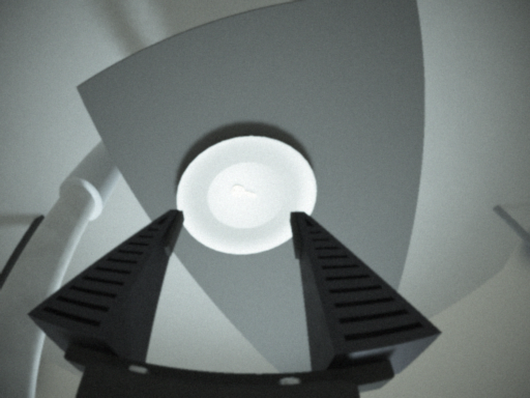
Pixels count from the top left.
How far does the camera sit from the plate at (245, 214) (cm)? Format: JSON -> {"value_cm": 45.0}
displacement to the point at (210, 55), fingertip origin, gripper axes
Give it in cm. Format: JSON Use signs: + is left and down and forward. -> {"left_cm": 5.4, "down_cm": -7.8, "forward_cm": 25.7}
What is the Euclidean distance from the gripper fingertips to the point at (135, 190) (cm)? Format: JSON -> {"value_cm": 33.9}
How far to the left or right of where the gripper is pointing is the point at (405, 3) (cm)? Format: JSON Use signs: + is left. -> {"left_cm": -24.5}
Measured only along the gripper's pointing direction, how far away from the fingertips is the point at (405, 3) (cm)? Format: JSON -> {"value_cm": 29.7}
Operator here: in the gripper camera, should I jog up or down to aim at the point at (405, 3)? Format: JSON -> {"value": "up"}
